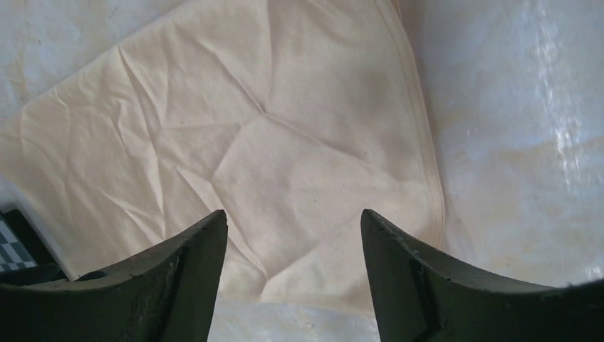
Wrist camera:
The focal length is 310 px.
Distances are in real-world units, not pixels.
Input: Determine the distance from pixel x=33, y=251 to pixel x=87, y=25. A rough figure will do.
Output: 39 centimeters
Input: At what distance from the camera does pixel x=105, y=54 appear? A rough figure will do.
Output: 24 centimeters
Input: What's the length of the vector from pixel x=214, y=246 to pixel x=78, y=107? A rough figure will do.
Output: 25 centimeters
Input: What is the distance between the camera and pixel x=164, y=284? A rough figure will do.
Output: 8 centimeters
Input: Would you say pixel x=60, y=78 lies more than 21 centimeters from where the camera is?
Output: yes
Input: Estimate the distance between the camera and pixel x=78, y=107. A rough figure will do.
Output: 28 centimeters
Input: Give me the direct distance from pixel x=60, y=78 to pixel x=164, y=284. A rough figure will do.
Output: 29 centimeters
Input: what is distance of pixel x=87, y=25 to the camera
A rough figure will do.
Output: 23 centimeters
